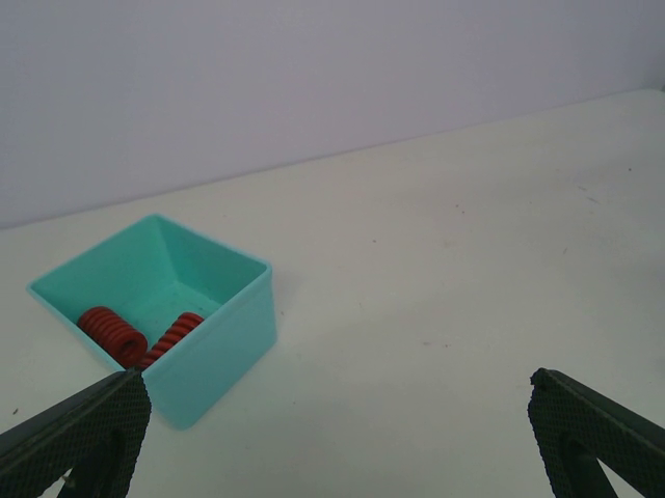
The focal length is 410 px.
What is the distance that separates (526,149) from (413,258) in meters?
0.260

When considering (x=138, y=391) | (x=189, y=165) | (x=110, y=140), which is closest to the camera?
(x=138, y=391)

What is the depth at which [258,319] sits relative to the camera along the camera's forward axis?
270 mm

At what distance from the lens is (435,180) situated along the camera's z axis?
473 mm

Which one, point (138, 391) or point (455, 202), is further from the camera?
point (455, 202)

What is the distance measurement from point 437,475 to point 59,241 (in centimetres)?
45.6

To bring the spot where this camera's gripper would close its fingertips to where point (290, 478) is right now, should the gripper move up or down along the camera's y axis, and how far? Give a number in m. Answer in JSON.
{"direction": "down", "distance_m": 0.092}

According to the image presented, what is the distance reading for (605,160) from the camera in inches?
18.41

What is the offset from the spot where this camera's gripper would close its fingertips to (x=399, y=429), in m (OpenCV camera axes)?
(0.040, 0.071, 0.147)

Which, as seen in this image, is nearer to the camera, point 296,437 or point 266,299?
point 296,437

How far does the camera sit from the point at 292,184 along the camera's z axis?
501 millimetres

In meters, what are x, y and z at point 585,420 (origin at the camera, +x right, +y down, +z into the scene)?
(0.046, 0.030, 0.072)

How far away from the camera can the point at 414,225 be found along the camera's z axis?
0.406 meters

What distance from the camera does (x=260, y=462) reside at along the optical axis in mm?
236

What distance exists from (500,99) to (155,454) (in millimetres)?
584

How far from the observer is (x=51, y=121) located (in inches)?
17.34

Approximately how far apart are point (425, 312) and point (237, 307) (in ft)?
0.479

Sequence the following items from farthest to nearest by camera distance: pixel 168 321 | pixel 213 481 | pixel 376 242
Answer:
pixel 376 242 > pixel 168 321 > pixel 213 481

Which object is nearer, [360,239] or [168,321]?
[168,321]

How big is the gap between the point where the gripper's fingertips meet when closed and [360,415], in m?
0.171

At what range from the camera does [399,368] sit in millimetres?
276

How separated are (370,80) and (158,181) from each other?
0.294 m

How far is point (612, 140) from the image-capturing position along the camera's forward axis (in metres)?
0.502

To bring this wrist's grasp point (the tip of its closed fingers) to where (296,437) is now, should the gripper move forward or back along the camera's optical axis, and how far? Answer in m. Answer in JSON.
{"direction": "forward", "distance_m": 0.150}

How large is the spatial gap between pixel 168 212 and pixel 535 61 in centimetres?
52.1

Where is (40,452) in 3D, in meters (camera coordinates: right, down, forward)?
(-0.047, 0.032, 0.065)

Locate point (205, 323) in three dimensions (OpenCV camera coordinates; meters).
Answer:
(-0.071, 0.039, 0.229)
